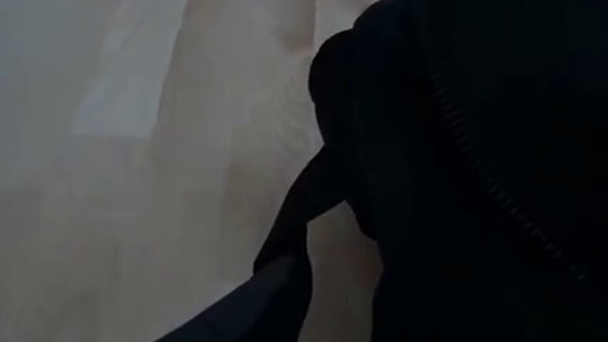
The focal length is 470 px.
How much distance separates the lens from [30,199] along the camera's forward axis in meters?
0.233

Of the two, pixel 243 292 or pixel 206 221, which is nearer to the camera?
pixel 243 292

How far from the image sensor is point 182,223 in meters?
0.230

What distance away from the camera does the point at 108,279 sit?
0.210m

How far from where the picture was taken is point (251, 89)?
28.2 centimetres

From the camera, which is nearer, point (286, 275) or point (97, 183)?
point (286, 275)

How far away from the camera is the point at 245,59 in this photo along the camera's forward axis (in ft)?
0.973

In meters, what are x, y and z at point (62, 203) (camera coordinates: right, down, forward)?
(-0.116, 0.016, 0.232)

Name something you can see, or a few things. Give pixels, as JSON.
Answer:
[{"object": "backpack", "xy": [571, 153]}]

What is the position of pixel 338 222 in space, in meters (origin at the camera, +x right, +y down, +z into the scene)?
(0.018, 0.026, 0.234)

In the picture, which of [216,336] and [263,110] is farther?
[263,110]

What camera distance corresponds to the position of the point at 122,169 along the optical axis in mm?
246

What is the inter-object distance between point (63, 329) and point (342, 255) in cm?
12.3

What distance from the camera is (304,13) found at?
325mm

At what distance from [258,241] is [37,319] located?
96mm

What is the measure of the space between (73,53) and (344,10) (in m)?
0.174

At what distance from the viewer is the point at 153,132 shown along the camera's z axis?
26.0 centimetres

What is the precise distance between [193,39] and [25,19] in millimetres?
102
